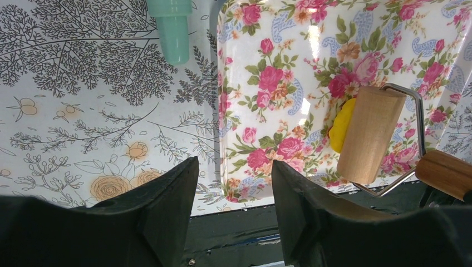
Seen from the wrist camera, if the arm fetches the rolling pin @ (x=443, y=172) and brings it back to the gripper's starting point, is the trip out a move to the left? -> no
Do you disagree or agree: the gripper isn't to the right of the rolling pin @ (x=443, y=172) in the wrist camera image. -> agree
